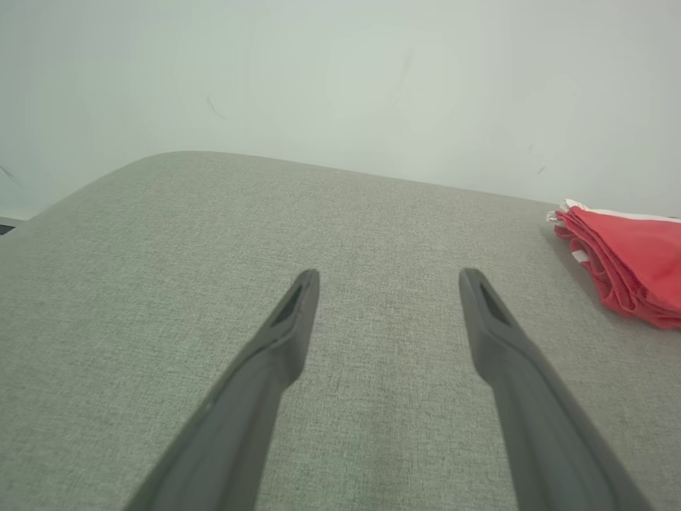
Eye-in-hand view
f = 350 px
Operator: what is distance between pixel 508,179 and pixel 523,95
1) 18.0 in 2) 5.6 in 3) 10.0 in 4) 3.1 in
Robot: 2) 5.6 in
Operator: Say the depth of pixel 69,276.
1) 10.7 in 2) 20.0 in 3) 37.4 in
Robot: 1) 10.7 in
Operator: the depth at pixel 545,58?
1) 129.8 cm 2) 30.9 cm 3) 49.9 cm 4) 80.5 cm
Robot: 3) 49.9 cm
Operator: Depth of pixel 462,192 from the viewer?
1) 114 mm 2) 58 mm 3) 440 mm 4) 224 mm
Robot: 3) 440 mm
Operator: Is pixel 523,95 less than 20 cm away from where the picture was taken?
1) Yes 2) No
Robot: 2) No
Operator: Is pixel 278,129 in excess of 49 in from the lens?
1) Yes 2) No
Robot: 2) No
